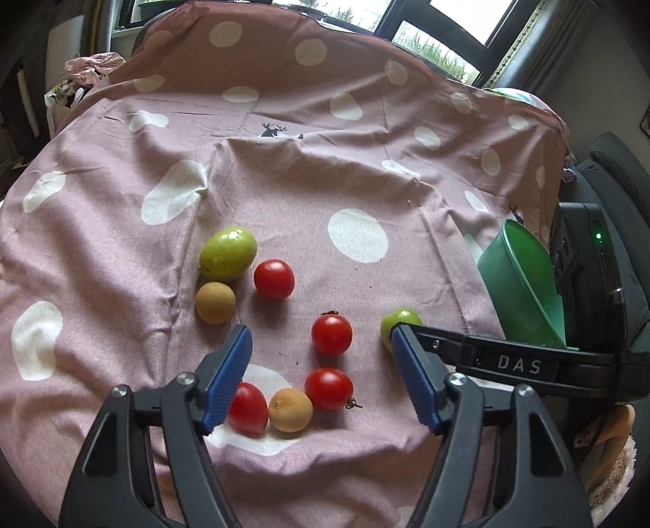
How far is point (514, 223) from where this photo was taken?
27.2 centimetres

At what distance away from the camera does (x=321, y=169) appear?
261mm

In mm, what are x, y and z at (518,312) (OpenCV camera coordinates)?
(189, 45, 188)

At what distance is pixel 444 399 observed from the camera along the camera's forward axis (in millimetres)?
66

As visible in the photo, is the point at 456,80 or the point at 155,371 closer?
the point at 155,371

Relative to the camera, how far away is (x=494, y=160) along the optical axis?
0.493 meters

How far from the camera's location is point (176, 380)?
0.068 metres

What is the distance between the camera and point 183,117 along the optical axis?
274mm

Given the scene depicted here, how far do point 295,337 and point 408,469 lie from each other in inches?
4.78

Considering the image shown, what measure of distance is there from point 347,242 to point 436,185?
26.0 centimetres

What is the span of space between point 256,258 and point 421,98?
55.5 cm

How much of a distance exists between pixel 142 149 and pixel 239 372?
266mm

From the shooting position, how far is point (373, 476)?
4.21 inches

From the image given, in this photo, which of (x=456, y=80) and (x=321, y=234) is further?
(x=456, y=80)

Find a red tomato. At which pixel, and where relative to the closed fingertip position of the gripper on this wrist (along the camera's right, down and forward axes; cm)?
[332,335], offset (0.4, 1.0, 2.5)

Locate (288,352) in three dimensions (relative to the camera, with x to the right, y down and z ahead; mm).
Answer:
(-26, 59, 162)

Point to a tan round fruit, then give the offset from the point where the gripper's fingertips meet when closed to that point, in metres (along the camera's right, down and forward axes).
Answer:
(291,409), offset (-0.019, 0.044, -0.011)

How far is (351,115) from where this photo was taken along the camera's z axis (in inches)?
15.74

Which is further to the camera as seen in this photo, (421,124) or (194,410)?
(421,124)
